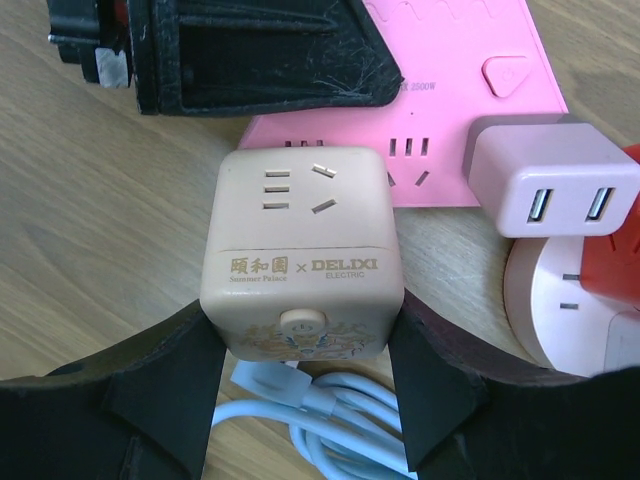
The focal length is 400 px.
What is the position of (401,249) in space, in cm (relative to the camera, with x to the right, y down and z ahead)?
(4.1, 0.3, 20.4)

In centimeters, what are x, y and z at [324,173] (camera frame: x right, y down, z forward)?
(0.1, -2.2, 12.4)

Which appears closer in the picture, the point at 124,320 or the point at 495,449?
the point at 495,449

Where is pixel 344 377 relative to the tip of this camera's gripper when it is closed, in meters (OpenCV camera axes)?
(0.017, 0.048, 0.050)

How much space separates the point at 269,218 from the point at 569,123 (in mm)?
109

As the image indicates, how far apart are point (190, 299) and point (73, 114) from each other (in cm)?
11.4

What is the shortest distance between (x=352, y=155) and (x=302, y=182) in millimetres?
20

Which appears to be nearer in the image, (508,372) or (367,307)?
(508,372)

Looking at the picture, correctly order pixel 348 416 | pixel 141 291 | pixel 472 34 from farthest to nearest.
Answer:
pixel 141 291 > pixel 348 416 > pixel 472 34

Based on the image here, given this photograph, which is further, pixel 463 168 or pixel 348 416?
pixel 348 416

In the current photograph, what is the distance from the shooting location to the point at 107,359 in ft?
0.268

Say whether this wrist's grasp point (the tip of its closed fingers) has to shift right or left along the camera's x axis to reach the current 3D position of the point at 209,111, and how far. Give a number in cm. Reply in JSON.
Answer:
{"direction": "left", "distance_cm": 2.6}

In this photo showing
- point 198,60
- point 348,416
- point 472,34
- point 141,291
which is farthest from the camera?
point 141,291

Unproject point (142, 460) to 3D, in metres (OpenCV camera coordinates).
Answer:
(-0.035, 0.043, 0.077)

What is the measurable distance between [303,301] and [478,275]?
13.2cm

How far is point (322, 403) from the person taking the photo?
7.16 inches

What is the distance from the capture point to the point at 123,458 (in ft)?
0.231

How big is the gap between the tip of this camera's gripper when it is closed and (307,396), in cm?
6.1

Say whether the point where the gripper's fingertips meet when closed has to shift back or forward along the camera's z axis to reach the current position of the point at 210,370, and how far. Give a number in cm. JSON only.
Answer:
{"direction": "back", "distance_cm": 2.7}

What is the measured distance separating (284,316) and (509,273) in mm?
137

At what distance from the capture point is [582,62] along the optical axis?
193 mm

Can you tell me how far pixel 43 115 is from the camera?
20.4cm

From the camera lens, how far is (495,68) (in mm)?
137

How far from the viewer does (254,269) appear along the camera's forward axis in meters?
0.107

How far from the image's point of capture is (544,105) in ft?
0.471

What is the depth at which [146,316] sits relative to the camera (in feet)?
0.693

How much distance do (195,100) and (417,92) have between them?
0.261 ft
